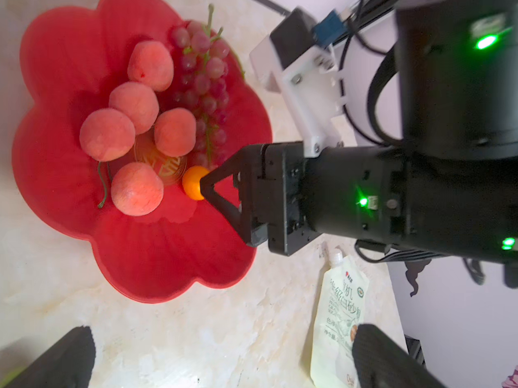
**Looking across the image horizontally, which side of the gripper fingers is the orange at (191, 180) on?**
left

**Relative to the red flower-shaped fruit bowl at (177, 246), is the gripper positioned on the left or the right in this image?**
right

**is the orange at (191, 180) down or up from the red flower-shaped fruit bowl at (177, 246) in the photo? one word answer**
up

